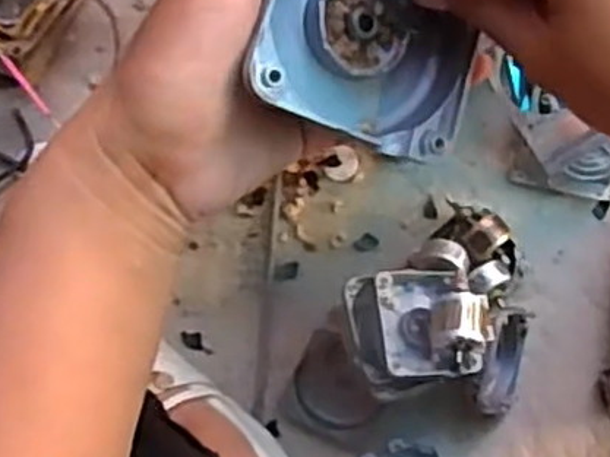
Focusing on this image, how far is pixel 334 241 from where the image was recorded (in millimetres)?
849

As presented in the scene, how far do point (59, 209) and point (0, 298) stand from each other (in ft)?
0.106

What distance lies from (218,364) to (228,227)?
11.9 cm

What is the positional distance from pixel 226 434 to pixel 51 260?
1.591 feet

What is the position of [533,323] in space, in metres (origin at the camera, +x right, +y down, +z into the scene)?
(0.201, 0.085, 0.828)

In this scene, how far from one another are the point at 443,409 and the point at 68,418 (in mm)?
548

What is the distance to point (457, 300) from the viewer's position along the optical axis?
0.731m

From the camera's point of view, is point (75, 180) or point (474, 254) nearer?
point (75, 180)

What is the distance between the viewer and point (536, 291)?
83.2 cm

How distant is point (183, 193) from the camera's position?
12.72 inches

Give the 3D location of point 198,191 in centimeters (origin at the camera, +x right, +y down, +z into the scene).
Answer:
(-3.4, -1.2, 32.6)

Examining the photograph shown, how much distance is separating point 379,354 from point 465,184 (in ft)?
0.621

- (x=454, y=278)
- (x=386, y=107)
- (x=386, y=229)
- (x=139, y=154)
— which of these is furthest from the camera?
(x=386, y=229)

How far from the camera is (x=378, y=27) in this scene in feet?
1.106

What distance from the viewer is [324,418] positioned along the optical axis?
0.830 meters

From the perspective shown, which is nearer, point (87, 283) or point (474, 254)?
point (87, 283)

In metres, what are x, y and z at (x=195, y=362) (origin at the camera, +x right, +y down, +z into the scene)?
(-0.090, 0.114, 0.852)

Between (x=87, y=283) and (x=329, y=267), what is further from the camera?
(x=329, y=267)

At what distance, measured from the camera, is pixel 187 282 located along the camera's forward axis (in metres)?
0.861

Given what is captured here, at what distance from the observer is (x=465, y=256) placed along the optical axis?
78.8cm

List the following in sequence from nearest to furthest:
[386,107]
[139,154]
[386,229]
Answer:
1. [139,154]
2. [386,107]
3. [386,229]

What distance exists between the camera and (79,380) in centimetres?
32.1

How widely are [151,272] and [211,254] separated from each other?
532 mm
